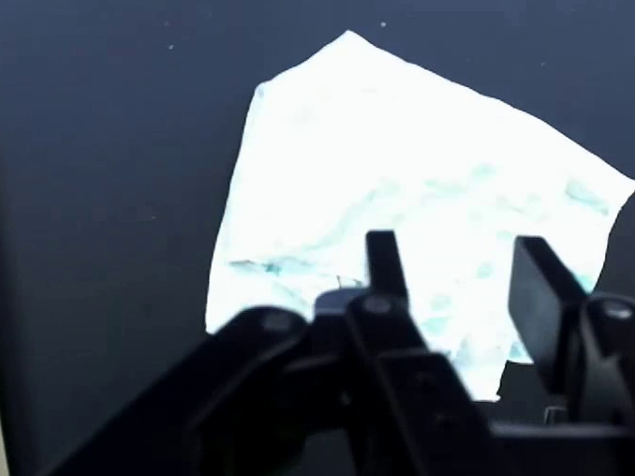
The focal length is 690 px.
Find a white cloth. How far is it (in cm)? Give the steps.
Pixel: (379, 148)
Opposite edges: (234, 169), (602, 264)
Size in the image = √((602 - 234)² + (264 - 169)²) = 380 px
Real size ≈ 22.7 cm
Distance from the camera = focal length · real size / size in the image = 690 · 22.7 / 380 = 41.2 cm
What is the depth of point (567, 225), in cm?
40.9
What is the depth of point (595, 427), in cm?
10.1
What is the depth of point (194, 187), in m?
0.388
